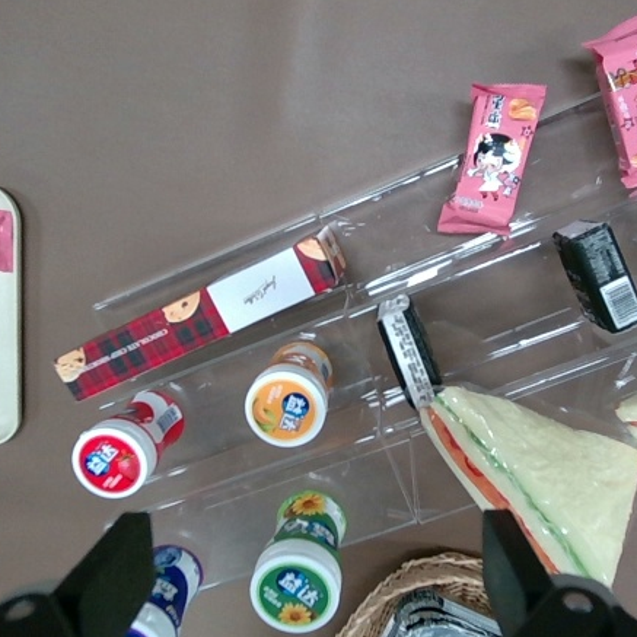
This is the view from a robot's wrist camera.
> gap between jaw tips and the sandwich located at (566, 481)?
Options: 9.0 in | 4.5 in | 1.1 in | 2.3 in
9.0 in
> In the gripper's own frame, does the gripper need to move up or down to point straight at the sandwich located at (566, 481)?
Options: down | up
down
